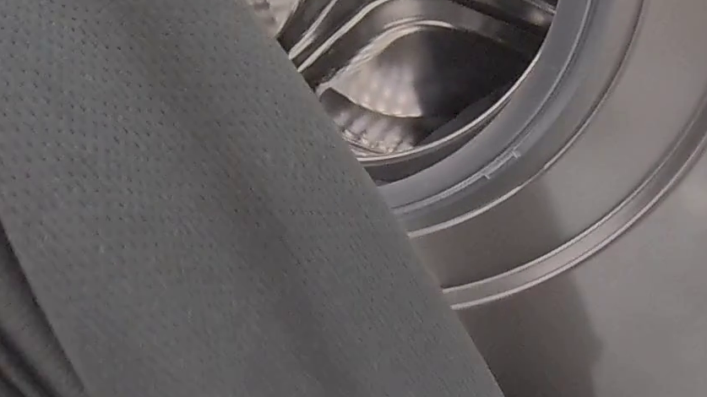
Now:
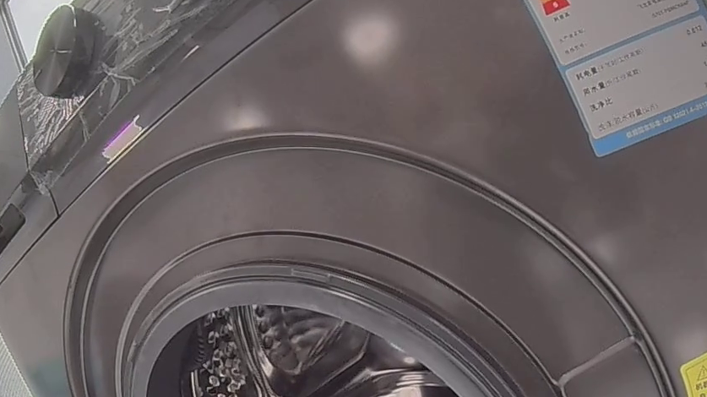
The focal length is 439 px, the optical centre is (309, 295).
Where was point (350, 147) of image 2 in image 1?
out of view
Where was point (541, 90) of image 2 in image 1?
out of view
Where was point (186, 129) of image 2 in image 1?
out of view
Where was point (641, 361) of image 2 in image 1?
out of view
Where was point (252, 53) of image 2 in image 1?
out of view
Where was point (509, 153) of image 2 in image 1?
out of view
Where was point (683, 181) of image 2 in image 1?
out of view
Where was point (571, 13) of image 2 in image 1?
out of view
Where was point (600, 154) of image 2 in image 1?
out of view
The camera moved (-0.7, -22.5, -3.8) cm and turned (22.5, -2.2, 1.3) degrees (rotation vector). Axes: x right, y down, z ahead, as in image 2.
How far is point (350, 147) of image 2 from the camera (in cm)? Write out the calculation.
Same point in image 1: out of view, so can't triangulate
Depth ≈ 19.1 cm
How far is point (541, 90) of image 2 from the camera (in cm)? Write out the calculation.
Same point in image 1: out of view, so can't triangulate
Depth ≈ 14.8 cm
